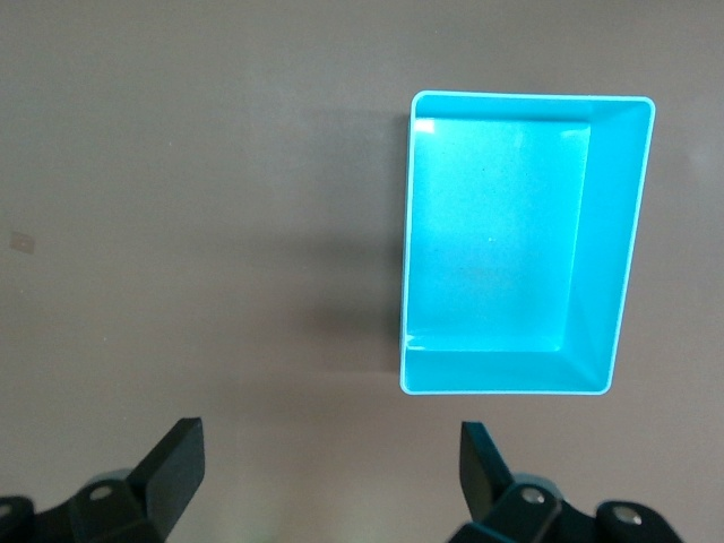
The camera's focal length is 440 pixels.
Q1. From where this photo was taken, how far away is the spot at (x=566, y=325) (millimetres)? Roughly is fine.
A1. 577

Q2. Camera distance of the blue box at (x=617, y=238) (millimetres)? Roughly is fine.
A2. 472

